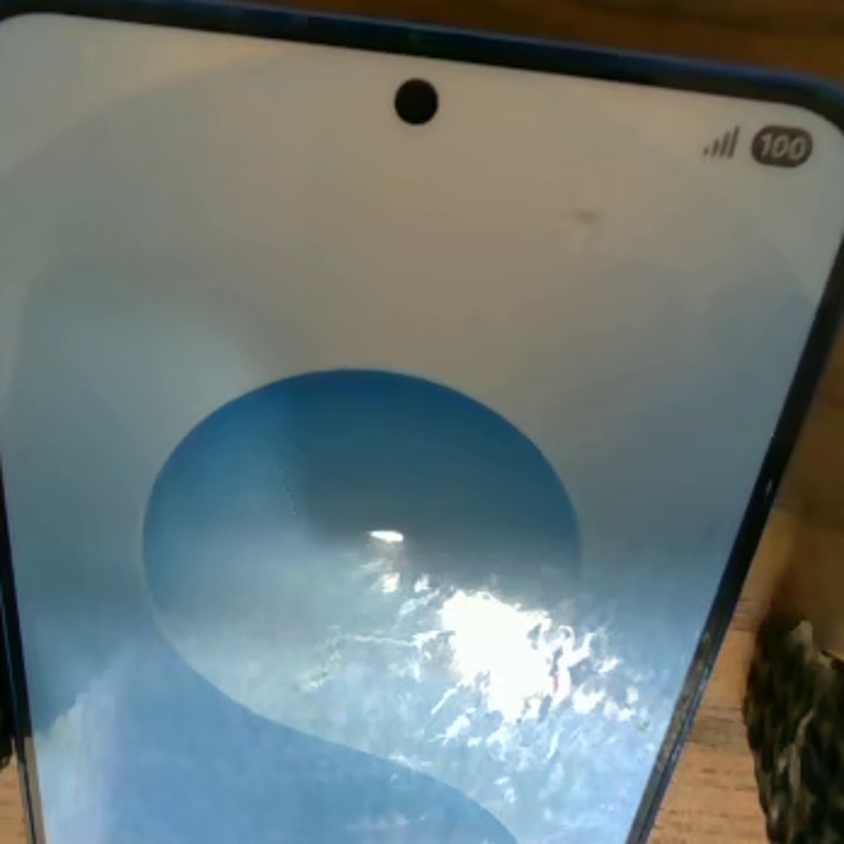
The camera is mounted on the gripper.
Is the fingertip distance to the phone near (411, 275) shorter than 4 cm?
nope
